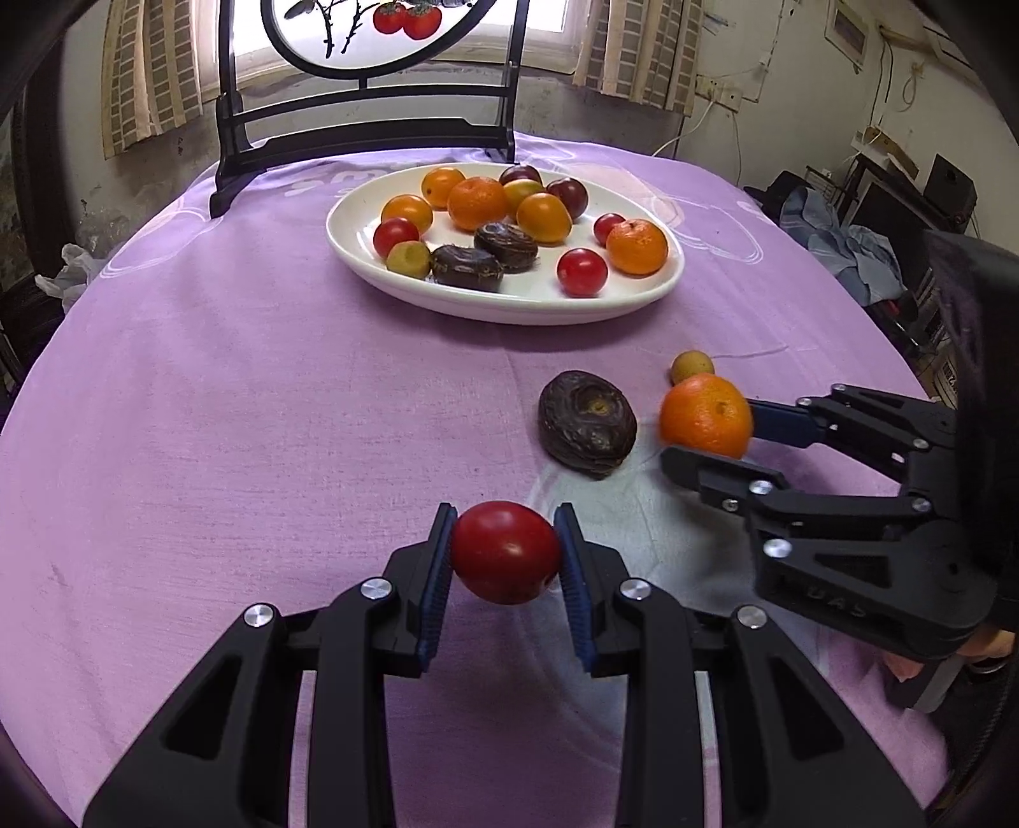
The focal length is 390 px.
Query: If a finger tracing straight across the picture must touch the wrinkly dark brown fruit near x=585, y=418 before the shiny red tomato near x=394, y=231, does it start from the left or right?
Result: Right.
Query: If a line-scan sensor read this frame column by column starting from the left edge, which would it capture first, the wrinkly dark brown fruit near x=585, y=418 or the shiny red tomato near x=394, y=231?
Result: The shiny red tomato.
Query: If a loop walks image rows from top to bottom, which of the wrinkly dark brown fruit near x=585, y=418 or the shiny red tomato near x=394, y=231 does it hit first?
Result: The shiny red tomato.
